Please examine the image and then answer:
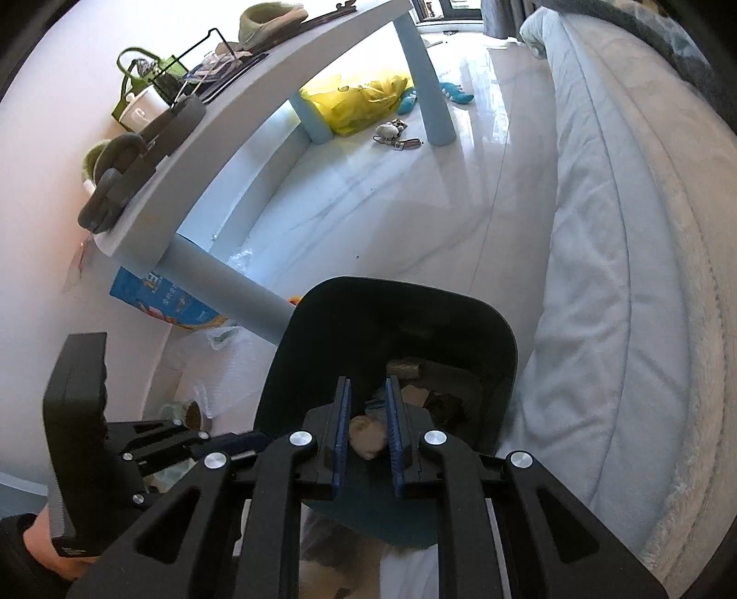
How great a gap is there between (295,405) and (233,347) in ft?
1.55

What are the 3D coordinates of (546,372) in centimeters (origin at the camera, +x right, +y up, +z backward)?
(12.1, -4.1, -16.2)

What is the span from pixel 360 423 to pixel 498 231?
462mm

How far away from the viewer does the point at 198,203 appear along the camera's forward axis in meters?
0.68

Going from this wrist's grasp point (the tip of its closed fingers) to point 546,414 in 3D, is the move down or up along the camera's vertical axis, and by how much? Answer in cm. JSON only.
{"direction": "down", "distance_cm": 2.3}

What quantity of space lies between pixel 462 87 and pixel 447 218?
0.69 meters

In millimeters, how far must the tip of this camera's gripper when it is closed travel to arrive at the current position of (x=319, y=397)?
237

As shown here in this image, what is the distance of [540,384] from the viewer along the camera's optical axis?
16.4 centimetres

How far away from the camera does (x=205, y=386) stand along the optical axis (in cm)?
64.1

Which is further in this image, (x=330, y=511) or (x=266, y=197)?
(x=266, y=197)

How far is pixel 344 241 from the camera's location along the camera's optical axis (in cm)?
67.8

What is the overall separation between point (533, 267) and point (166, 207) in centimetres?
57.9

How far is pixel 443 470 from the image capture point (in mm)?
63

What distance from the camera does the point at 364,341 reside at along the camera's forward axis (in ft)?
1.30

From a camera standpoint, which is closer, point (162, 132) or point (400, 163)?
point (162, 132)

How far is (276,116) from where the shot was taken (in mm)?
776

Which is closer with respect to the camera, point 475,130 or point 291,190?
point 475,130

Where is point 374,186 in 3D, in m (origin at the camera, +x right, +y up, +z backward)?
(0.016, 0.339, -0.713)

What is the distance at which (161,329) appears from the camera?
2.238ft

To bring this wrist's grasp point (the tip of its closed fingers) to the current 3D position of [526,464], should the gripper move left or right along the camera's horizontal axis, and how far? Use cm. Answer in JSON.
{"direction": "right", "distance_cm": 4.2}

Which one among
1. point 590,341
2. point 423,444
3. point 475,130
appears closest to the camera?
point 423,444

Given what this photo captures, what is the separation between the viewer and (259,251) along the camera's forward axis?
78.9cm

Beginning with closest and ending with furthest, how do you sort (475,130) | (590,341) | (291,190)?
(590,341), (475,130), (291,190)

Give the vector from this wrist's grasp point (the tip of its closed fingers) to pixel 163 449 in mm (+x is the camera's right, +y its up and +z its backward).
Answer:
(-142, -58, -11)

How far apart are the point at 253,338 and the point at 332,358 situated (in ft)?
1.31

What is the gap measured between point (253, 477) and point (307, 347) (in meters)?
0.25

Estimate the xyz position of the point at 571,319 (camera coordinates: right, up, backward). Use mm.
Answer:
(129, -4, -147)
